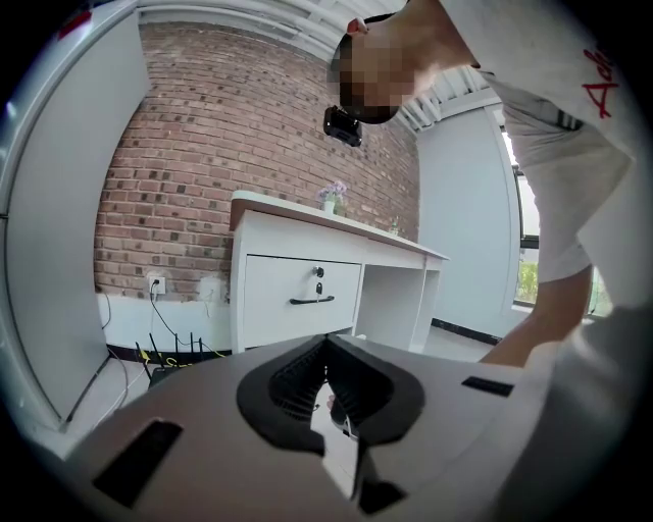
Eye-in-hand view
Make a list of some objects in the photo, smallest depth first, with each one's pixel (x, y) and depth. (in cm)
- white cabinet: [286, 299], 30.8 cm
- white desk: [298, 270], 31.7 cm

